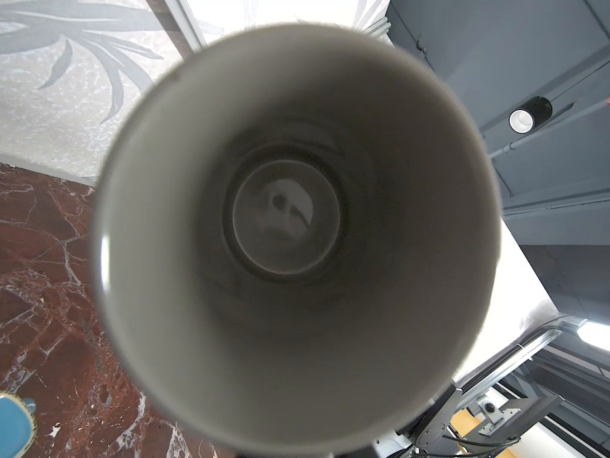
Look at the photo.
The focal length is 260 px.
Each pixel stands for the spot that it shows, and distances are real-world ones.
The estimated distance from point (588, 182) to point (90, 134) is 3.205 meters.
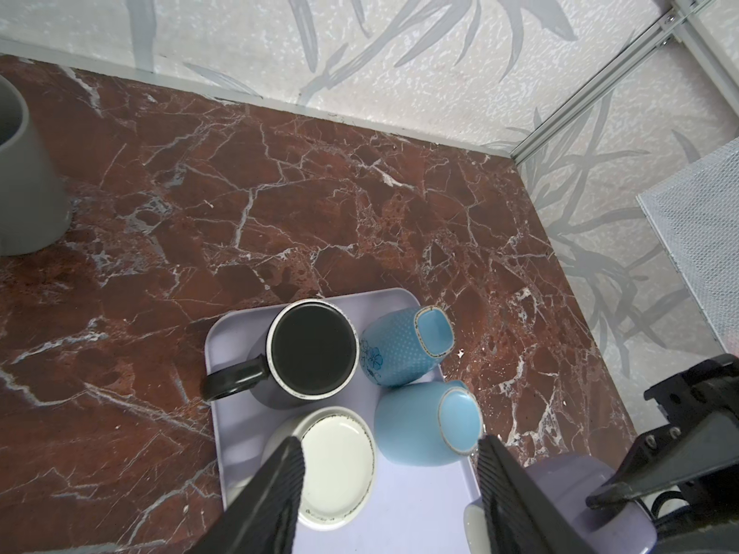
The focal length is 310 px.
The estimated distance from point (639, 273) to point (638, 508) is 0.684 meters.
